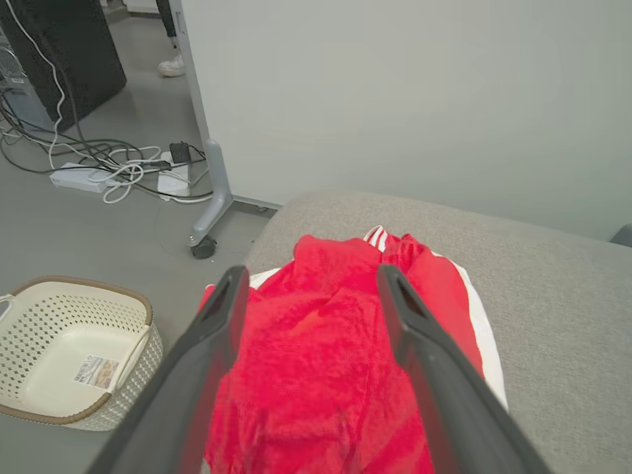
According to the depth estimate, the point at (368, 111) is 64.0 cm from the camera.
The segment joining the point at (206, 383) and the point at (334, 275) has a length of 20.9 cm.
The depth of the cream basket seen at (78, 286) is 62.2 cm.
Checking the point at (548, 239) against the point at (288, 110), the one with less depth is the point at (548, 239).
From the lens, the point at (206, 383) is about 7.1 cm away.
